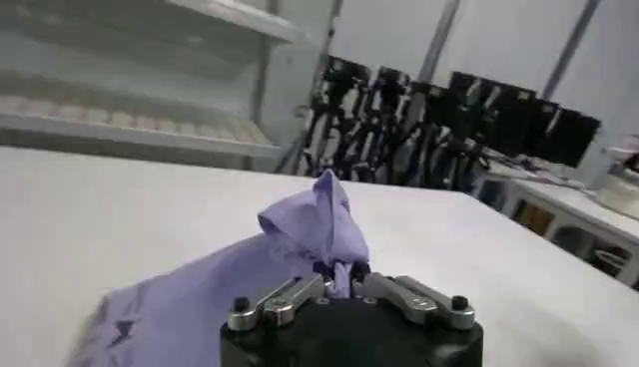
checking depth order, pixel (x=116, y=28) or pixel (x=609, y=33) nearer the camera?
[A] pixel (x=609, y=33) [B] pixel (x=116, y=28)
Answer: [B]
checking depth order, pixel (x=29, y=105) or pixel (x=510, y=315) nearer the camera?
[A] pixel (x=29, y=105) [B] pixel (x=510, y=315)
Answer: [B]
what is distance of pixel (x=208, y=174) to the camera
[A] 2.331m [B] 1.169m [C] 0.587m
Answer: [C]
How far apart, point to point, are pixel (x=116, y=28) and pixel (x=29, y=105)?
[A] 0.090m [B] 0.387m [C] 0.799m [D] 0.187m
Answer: [B]
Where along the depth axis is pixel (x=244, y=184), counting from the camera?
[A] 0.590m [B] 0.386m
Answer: [A]
